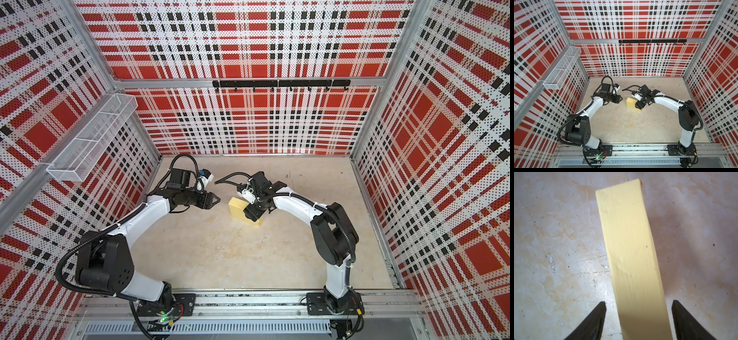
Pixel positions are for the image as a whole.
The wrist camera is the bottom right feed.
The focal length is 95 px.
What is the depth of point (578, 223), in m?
0.19
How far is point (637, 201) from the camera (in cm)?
7.9
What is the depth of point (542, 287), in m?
0.20
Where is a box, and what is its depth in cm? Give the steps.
Position in the image: (629, 245)
Edges: (609, 268), (657, 259)
Size in the image = sqrt((657 - 609)^2 + (268 - 259)^2) = 49 px
True size: about 4.1 cm
Distance from the camera = focal length * true size / size in the image = 95 * 4.1 / 49 = 7.9 cm
